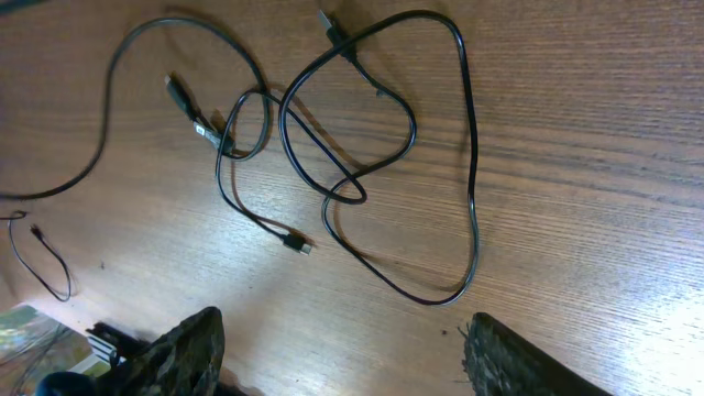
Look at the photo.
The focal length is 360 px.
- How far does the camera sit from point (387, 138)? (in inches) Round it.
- Estimated at 9 inches.
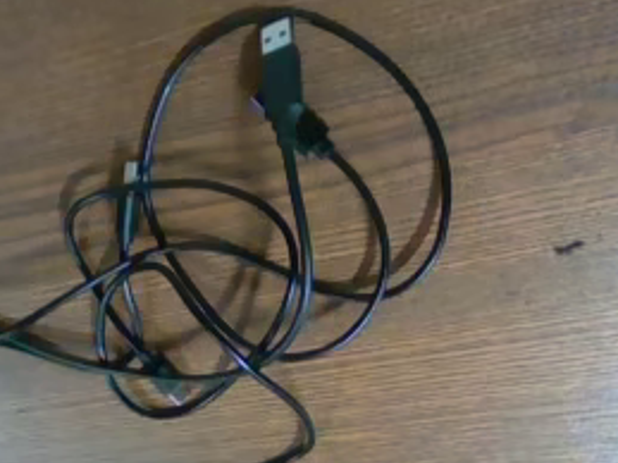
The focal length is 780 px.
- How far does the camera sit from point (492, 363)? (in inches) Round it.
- Estimated at 12 inches.
